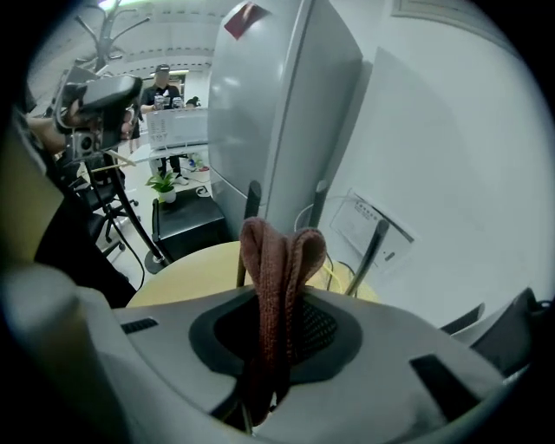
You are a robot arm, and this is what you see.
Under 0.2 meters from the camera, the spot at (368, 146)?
no
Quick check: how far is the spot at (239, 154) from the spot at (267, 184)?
about 0.164 meters
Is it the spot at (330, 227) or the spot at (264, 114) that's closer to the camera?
the spot at (264, 114)
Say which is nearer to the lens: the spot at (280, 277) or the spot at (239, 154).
the spot at (280, 277)
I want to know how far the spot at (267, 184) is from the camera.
about 0.451 meters
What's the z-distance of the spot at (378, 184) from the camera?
about 0.395 meters
